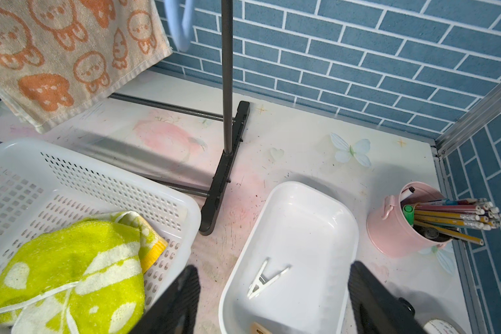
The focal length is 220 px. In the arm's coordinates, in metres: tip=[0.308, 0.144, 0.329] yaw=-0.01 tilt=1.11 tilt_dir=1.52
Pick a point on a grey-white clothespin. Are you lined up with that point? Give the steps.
Grey-white clothespin: pixel (257, 286)
Where the gripper would land if lowered vertically: (253, 309)
Offset right in the picture ≈ 0.006 m
Offset up in the picture ≈ 0.029 m
Picture right, in the arm's axes = (cos(yaw), sin(yaw)) = (cos(-0.01), sin(-0.01)) = (1.000, -0.010)
Picture up, in the arm's axes = (-sin(yaw), cos(yaw)) = (0.010, 1.000)
Move = offset right × picture right + offset up × picture up = 0.006 × (1.000, -0.010) + 0.029 × (0.010, 1.000) = (0.006, 0.029) m
Target = tip + move = (0.308, 0.144) + (0.006, 0.029) = (0.314, 0.173) m
Length of the move = √(0.006² + 0.029²) = 0.030 m
Lined up (within 0.02 m)? 0.030 ≥ 0.02, so no
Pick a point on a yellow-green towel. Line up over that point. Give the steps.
Yellow-green towel: pixel (68, 286)
Where the gripper would land if lowered vertically: (253, 309)
Offset right in the picture ≈ -0.257 m
Offset up in the picture ≈ 0.019 m
Picture right, in the arm's axes = (cos(yaw), sin(yaw)) = (cos(-0.01), sin(-0.01)) = (1.000, -0.010)
Picture up, in the arm's axes = (-sin(yaw), cos(yaw)) = (0.010, 1.000)
Move = offset right × picture right + offset up × picture up = -0.257 × (1.000, -0.010) + 0.019 × (0.010, 1.000) = (-0.257, 0.022) m
Target = tip + move = (0.308, 0.144) + (-0.257, 0.022) = (0.051, 0.166) m
Length of the move = √((-0.257)² + 0.022²) = 0.258 m
Lined up already (within 0.02 m)? 0.258 ≥ 0.02, so no
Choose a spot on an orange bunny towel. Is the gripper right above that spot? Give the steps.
Orange bunny towel: pixel (59, 31)
Where the gripper would land if lowered vertically: (253, 309)
Offset right in the picture ≈ -0.269 m
Offset up in the picture ≈ 0.260 m
Picture right, in the arm's axes = (cos(yaw), sin(yaw)) = (cos(-0.01), sin(-0.01)) = (1.000, -0.010)
Picture up, in the arm's axes = (-sin(yaw), cos(yaw)) = (0.010, 1.000)
Move = offset right × picture right + offset up × picture up = -0.269 × (1.000, -0.010) + 0.260 × (0.010, 1.000) = (-0.266, 0.263) m
Target = tip + move = (0.308, 0.144) + (-0.266, 0.263) = (0.042, 0.407) m
Length of the move = √((-0.266)² + 0.263²) = 0.374 m
Lined up (within 0.02 m)? 0.374 ≥ 0.02, so no
